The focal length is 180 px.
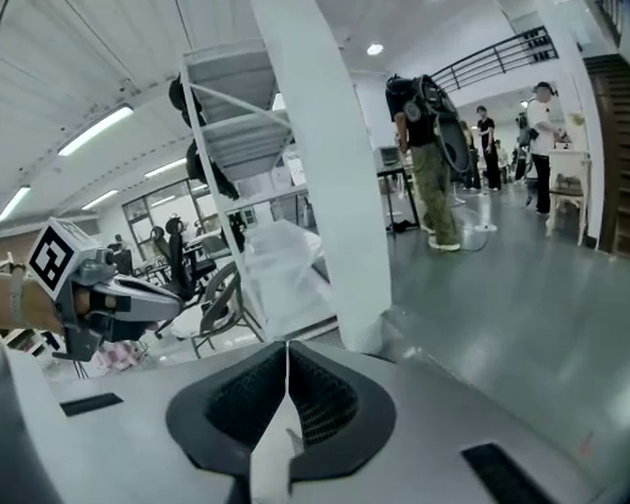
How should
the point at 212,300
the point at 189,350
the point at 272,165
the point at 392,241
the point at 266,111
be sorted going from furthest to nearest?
the point at 272,165 → the point at 392,241 → the point at 189,350 → the point at 212,300 → the point at 266,111

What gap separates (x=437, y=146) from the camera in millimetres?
1241

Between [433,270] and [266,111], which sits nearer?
[266,111]

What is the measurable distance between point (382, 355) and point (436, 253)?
0.890 m

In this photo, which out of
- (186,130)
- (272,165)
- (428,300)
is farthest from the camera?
(186,130)

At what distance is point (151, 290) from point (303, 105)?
0.776 metres

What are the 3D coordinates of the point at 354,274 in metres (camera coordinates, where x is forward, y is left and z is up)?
(0.847, -0.180, -0.104)

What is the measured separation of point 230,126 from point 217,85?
1.632ft

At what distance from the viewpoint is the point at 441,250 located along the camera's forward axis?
4.612 ft

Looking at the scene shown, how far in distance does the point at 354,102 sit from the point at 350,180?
0.334 m

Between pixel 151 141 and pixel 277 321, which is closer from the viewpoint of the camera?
pixel 277 321

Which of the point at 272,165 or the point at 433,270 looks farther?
the point at 272,165

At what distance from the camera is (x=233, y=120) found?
0.775 m

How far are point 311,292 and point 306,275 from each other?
32.9cm

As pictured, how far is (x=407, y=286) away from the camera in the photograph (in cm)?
109.4

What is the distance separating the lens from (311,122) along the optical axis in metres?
0.636

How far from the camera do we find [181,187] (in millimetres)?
3924

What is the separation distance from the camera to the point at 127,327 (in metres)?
0.155

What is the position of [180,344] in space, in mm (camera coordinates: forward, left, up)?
(1345, 1224, -871)

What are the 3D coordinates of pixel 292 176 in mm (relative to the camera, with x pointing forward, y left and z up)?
(5071, 605, 2171)

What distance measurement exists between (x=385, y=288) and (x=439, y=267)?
1.947 feet

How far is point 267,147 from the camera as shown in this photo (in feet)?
4.696

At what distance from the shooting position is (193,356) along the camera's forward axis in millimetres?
1196
